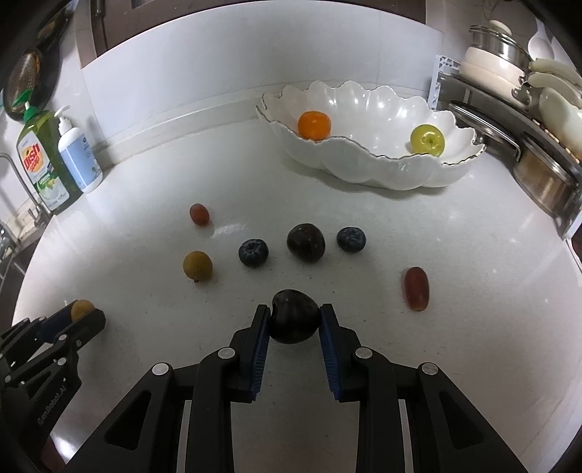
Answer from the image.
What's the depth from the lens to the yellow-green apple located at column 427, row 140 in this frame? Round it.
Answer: It's 0.22 m away.
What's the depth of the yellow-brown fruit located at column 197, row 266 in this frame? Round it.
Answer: It's 0.15 m away.
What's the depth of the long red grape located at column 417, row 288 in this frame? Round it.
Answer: It's 0.13 m away.
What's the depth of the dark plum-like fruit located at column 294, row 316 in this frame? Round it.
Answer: It's 0.11 m away.
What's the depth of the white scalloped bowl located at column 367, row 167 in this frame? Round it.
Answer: It's 0.16 m away.
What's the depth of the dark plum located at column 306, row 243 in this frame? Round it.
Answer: It's 0.15 m away.
